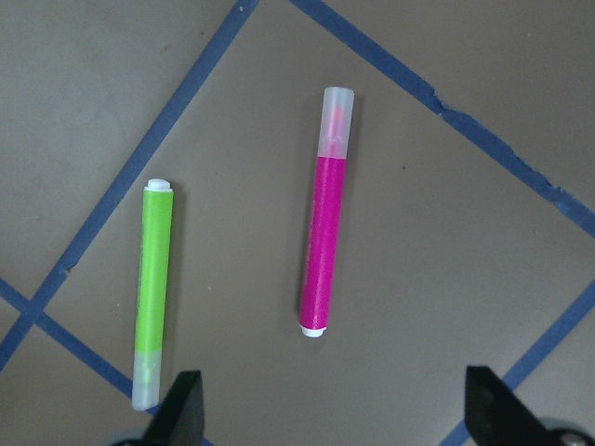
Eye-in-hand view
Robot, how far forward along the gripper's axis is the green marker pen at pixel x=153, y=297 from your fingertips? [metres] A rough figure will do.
0.08
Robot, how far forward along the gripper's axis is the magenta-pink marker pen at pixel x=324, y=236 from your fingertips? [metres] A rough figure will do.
0.07
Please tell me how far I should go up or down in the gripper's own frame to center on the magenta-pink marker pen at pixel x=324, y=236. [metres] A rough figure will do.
0.04 up
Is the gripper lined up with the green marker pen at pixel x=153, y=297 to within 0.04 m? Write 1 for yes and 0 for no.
0
